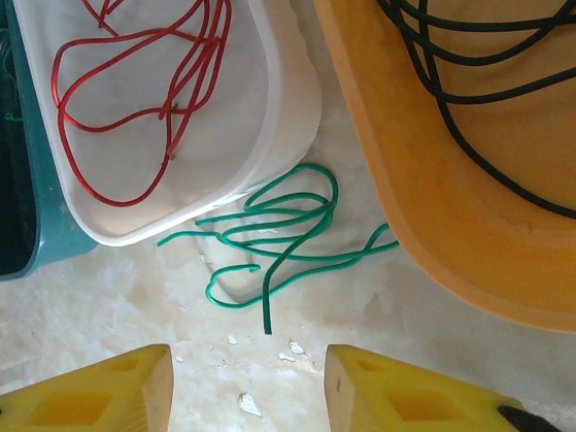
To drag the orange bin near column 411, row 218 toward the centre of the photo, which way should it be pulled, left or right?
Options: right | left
left
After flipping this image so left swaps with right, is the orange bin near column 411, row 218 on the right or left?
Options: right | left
left
